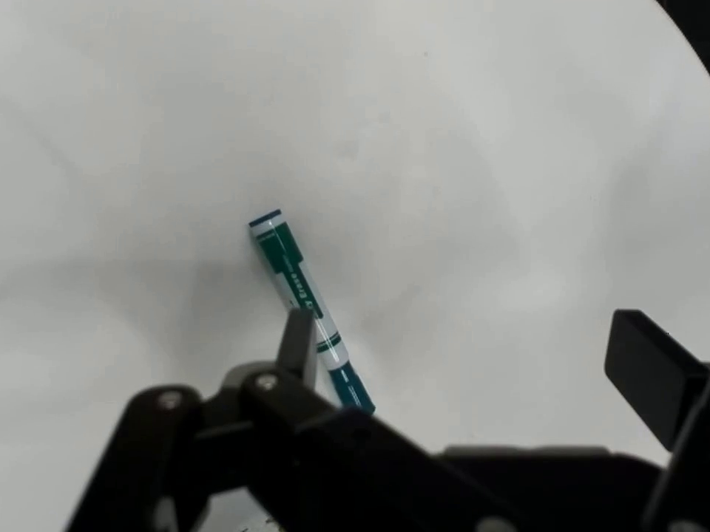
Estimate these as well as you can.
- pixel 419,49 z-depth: 316 mm
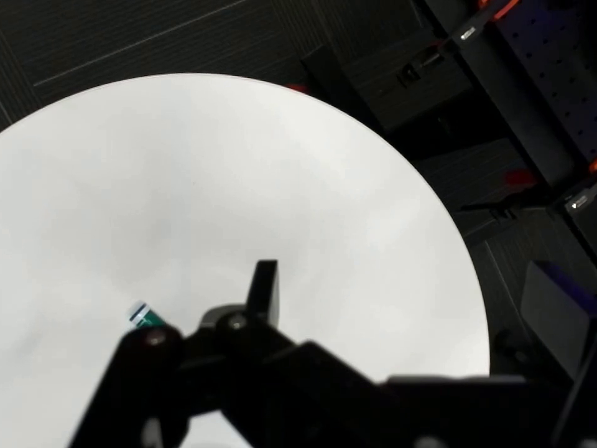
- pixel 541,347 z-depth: 1335 mm
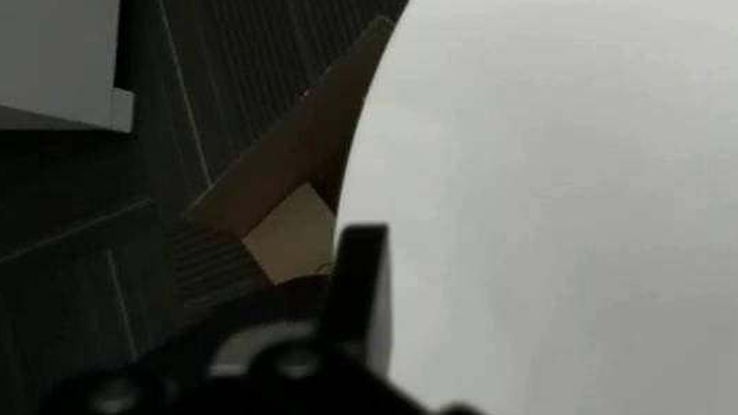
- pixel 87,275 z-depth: 1413 mm
